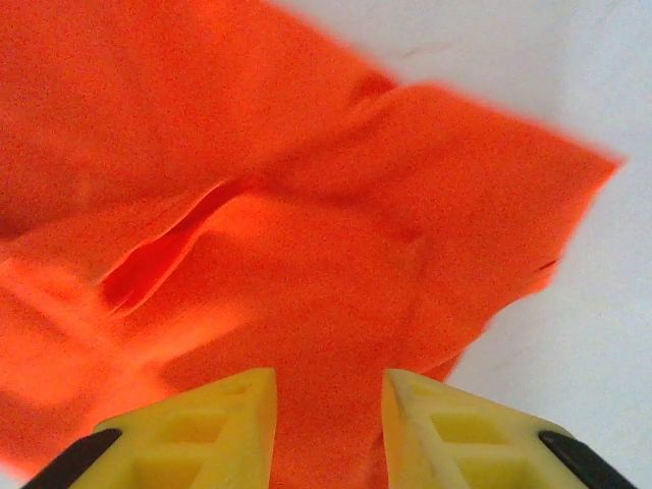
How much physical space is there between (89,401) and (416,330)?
15.1 cm

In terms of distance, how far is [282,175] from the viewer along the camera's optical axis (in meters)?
0.178

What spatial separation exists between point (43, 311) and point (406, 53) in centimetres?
19.3

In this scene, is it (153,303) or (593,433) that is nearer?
(153,303)

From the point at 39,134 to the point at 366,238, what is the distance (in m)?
0.150

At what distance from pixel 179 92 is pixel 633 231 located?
22.0cm

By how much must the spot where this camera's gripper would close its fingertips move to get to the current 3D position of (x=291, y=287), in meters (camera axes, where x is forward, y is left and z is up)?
(0.083, 0.016, 0.015)

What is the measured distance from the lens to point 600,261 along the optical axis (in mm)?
192

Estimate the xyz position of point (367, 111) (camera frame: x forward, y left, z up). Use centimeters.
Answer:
(17.8, -1.9, 5.9)

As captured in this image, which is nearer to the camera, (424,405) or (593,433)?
(424,405)

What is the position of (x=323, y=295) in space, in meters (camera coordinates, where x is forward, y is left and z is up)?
(0.180, 0.000, -0.023)

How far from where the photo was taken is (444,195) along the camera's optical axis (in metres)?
0.185

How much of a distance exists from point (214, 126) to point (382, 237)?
3.47 inches

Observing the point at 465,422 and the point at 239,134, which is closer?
the point at 465,422

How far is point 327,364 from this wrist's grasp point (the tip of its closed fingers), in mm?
90

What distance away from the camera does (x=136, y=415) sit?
2.73 inches

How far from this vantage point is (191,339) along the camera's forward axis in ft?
0.556

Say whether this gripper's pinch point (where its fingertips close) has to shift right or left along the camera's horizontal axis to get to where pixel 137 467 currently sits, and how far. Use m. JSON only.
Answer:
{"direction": "left", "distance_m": 0.029}

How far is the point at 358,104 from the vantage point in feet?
0.580

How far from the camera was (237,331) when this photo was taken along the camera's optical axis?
173 millimetres

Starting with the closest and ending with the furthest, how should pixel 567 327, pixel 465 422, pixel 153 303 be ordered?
pixel 465 422, pixel 153 303, pixel 567 327

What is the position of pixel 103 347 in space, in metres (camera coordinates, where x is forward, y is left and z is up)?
(0.168, 0.094, -0.044)

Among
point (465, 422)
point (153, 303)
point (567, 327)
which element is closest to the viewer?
point (465, 422)

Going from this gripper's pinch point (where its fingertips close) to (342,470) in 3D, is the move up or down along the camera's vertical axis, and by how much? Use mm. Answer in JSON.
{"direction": "down", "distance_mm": 71}

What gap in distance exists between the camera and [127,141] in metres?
0.172

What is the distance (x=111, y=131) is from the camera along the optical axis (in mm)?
172

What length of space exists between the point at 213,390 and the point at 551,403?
18.4 cm
